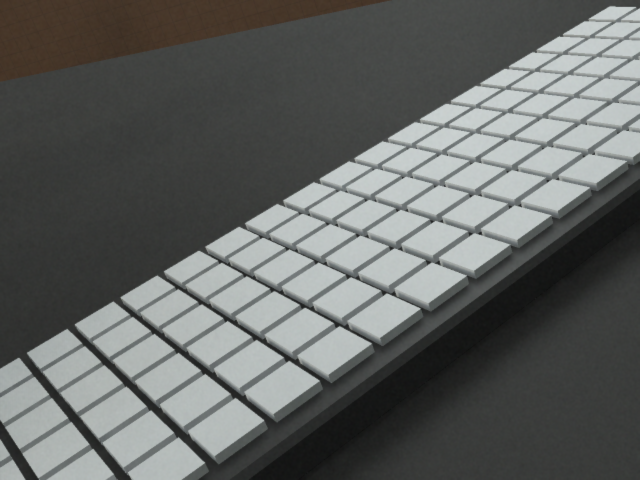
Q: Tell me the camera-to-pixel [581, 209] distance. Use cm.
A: 27.7 centimeters.
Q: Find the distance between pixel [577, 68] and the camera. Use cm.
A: 37.7 centimeters.
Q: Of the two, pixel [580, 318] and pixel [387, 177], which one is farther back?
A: Pixel [387, 177].
